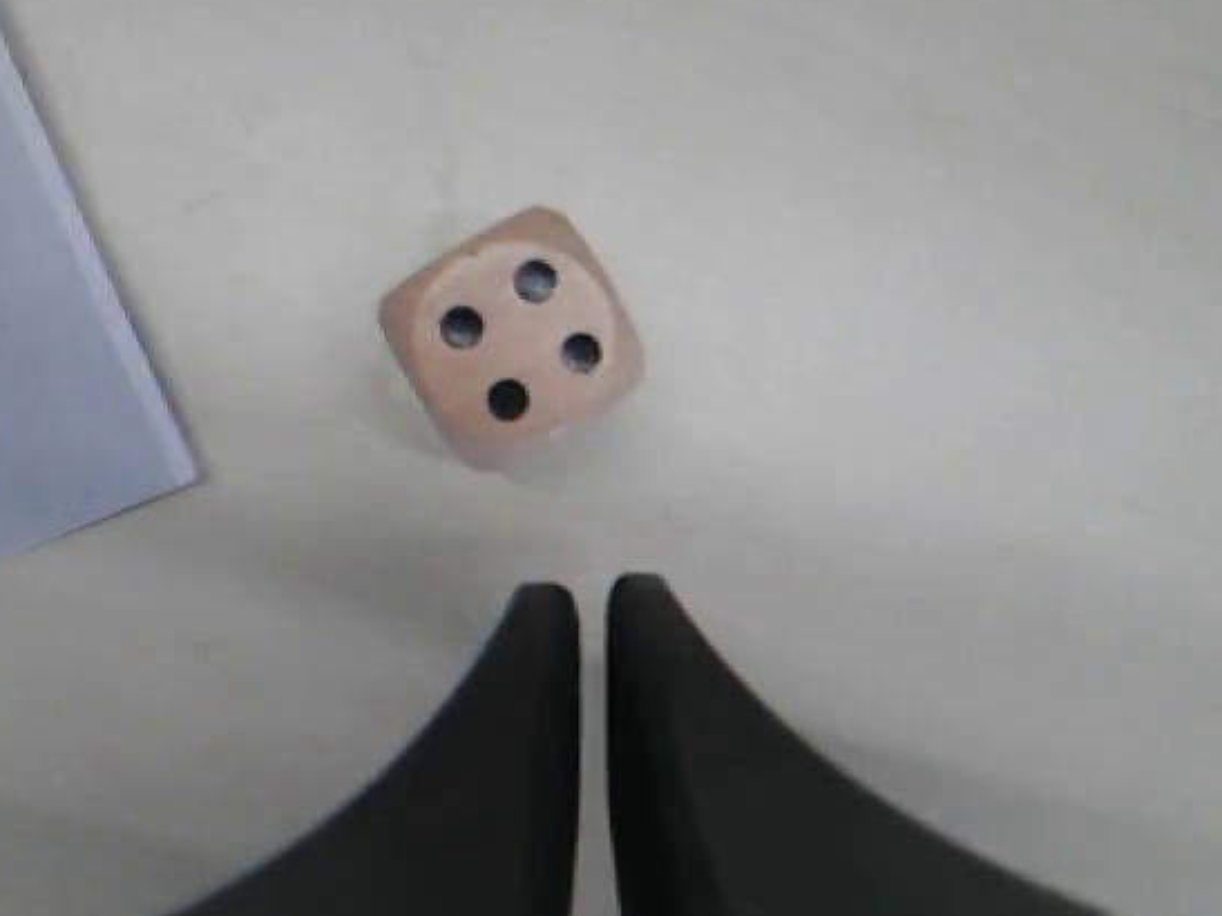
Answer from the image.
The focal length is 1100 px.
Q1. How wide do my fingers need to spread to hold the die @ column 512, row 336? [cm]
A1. 2.9 cm

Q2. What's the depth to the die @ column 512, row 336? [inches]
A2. 5.6 in

